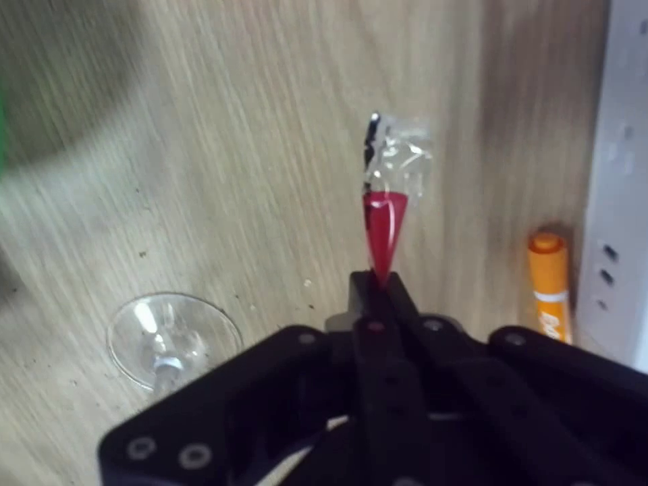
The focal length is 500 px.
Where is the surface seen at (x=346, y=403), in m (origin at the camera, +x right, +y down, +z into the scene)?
(0.006, 0.041, 0.126)

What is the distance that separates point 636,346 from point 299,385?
0.604 feet

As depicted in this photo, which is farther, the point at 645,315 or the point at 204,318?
the point at 204,318

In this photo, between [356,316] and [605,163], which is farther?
[605,163]

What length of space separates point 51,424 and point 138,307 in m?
0.126

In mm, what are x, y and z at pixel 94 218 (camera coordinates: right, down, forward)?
(-119, -13, 248)

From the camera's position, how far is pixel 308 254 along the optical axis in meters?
0.269

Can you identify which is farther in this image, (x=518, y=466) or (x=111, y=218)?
(x=111, y=218)

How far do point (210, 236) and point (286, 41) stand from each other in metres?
0.105

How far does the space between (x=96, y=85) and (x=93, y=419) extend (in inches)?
8.96

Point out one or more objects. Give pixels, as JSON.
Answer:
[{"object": "wine glass", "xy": [175, 336]}]

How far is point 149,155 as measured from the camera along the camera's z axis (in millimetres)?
233

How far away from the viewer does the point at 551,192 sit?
0.844 ft

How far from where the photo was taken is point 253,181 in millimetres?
244

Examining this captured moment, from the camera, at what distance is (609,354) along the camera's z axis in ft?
0.839

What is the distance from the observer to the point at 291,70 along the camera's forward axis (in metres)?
0.217

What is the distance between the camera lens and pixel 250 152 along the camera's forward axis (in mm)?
236

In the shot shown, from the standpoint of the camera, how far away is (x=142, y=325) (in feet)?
0.940
